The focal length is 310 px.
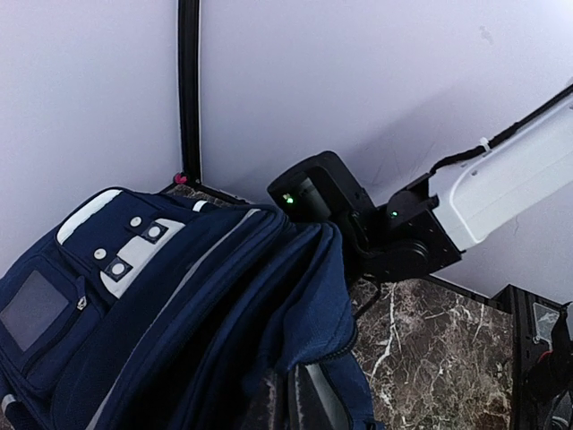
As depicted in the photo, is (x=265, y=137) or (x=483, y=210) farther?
(x=265, y=137)

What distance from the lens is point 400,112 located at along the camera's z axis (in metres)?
0.429

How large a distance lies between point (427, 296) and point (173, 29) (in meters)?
0.657

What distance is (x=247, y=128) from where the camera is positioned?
0.583 m

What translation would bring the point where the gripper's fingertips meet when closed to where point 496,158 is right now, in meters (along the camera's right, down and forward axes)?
(0.150, -0.095, 0.083)

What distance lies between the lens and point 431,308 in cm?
42.8

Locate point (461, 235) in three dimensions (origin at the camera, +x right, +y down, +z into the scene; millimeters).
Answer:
(140, 14, 206)

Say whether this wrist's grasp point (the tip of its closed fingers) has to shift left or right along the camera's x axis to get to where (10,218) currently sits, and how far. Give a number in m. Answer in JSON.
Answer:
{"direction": "left", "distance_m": 0.398}

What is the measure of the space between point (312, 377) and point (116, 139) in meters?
0.533

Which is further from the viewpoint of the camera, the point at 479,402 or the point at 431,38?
the point at 431,38

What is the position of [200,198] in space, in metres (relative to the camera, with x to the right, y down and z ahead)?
(-0.157, -0.036, 0.608)

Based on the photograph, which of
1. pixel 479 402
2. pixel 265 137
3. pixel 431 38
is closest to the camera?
pixel 479 402

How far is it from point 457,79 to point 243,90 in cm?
37.1

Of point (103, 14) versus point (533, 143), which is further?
point (103, 14)

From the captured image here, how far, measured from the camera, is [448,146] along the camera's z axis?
41.7cm

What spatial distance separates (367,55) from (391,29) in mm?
56

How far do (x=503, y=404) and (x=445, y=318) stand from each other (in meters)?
0.168

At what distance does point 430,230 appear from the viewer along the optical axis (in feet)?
0.703

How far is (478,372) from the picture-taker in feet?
1.098

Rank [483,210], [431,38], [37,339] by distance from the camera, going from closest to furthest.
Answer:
[483,210] < [37,339] < [431,38]

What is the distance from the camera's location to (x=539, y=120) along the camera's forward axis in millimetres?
153

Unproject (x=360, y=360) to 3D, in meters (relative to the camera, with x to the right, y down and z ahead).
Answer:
(0.106, 0.187, 0.359)

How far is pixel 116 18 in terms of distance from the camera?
37.0 centimetres

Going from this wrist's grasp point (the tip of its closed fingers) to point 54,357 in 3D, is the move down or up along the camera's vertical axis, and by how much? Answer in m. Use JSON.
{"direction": "down", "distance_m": 0.076}

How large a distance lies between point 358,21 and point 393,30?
0.177 ft

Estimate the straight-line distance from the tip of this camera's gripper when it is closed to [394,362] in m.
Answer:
0.333

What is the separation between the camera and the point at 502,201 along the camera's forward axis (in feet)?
0.596
